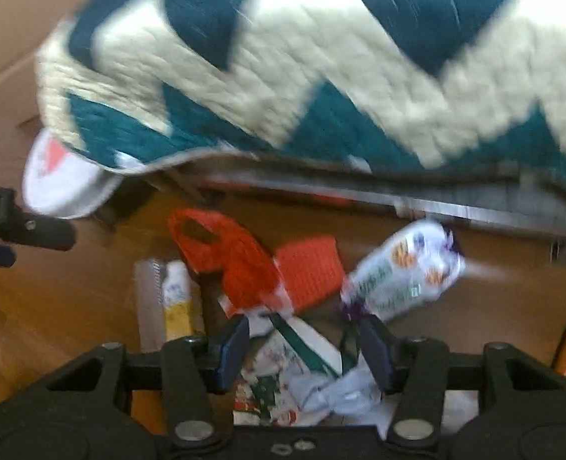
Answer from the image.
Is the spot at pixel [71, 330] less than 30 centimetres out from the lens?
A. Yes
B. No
B. No
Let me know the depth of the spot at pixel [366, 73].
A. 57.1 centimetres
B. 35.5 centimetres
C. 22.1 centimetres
C. 22.1 centimetres
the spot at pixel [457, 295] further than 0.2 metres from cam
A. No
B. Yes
B. Yes
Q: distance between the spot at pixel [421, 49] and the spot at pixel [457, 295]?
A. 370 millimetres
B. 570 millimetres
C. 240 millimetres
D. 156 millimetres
A. 370 millimetres
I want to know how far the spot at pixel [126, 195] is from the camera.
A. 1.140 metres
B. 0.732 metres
B. 0.732 metres
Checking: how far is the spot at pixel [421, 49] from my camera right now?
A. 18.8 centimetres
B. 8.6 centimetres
A. 18.8 centimetres
